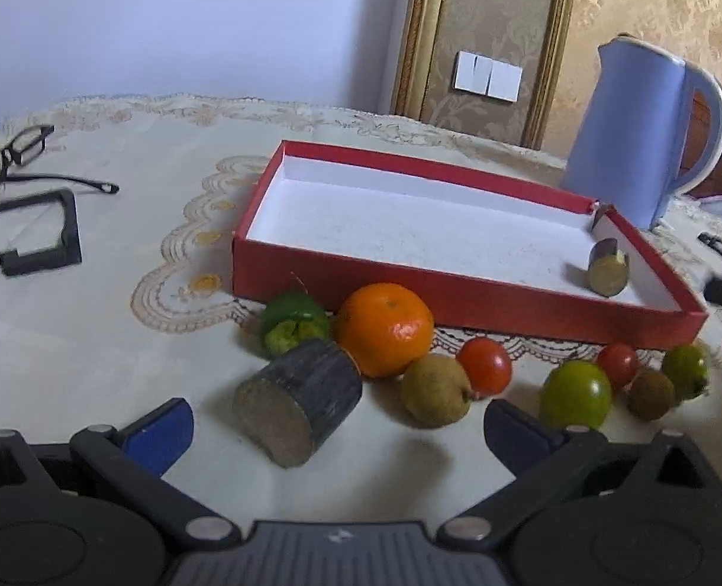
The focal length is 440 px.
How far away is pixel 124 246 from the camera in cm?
24.3

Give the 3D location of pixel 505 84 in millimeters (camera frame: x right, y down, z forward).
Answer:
(337, -480, 902)

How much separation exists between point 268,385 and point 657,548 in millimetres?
113

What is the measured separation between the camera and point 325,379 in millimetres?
141

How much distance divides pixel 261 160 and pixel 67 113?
361 millimetres

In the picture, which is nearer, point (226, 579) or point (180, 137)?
point (226, 579)

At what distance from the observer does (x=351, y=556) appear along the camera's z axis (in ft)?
0.179

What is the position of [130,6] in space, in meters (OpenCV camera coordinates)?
(-0.484, -0.618, 0.701)

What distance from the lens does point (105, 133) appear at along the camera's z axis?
1.419 ft

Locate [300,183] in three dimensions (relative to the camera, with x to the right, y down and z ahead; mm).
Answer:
(-50, -92, 359)

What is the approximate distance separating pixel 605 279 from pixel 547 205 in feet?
0.394

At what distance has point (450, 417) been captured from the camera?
0.545 ft

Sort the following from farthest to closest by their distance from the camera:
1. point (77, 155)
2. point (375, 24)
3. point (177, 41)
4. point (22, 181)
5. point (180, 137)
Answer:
1. point (375, 24)
2. point (177, 41)
3. point (180, 137)
4. point (77, 155)
5. point (22, 181)

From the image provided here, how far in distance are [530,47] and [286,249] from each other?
3.183ft

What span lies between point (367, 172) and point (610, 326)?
229 mm

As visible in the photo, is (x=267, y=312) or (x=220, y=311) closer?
(x=267, y=312)

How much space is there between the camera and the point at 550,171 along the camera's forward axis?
23.37 inches

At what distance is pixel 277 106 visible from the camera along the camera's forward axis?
2.061ft

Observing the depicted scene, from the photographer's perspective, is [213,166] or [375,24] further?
[375,24]

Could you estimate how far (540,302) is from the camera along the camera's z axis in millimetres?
218

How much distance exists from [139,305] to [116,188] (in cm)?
15.4

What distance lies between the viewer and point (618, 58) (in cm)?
41.5

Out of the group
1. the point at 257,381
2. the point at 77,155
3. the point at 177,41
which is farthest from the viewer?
the point at 177,41
